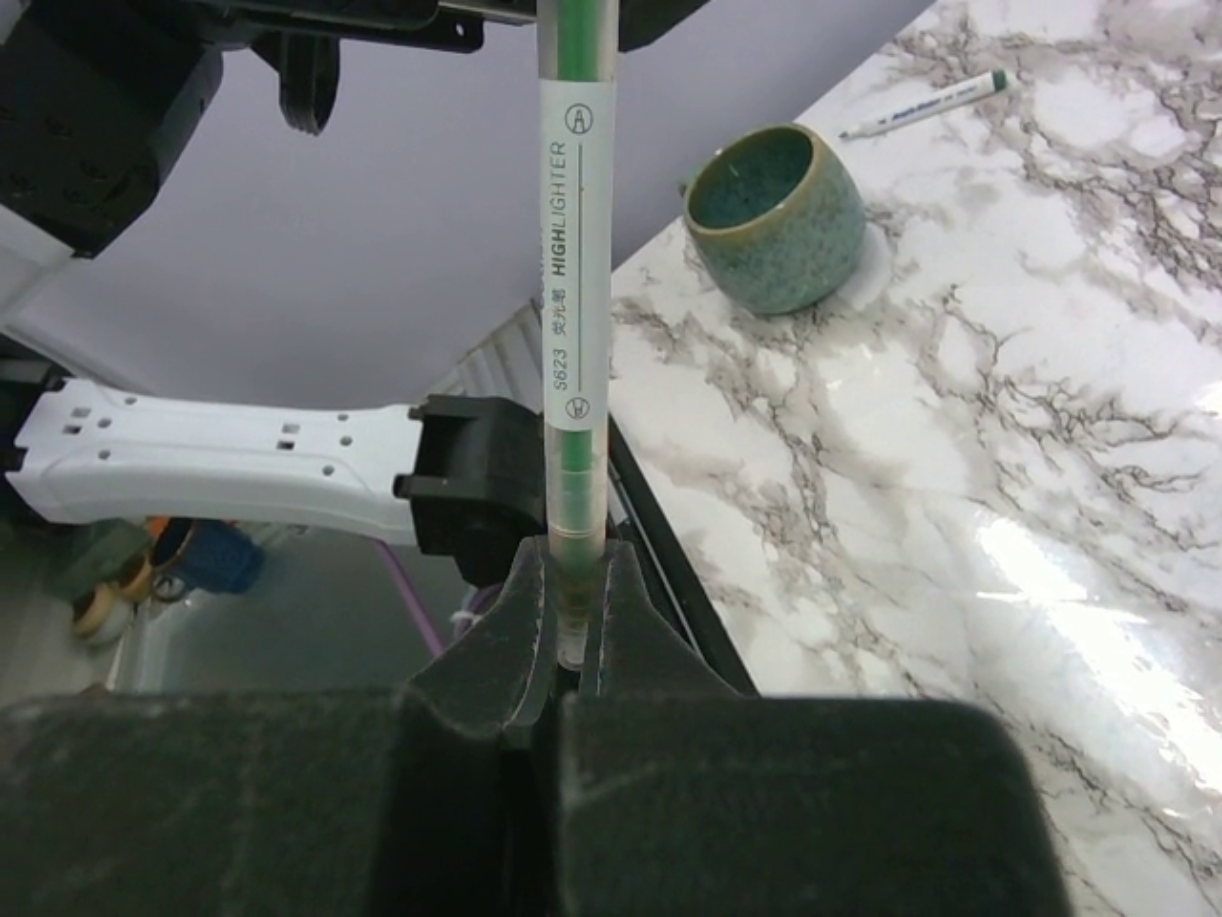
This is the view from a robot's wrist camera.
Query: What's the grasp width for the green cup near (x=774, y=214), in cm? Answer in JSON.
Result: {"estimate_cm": 9.8}
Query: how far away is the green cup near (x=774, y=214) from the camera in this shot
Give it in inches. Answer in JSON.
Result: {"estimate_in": 16.9}
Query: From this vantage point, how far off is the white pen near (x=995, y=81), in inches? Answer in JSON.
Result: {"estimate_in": 19.3}
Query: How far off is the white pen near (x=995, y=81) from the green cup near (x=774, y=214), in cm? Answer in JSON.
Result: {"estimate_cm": 20.5}
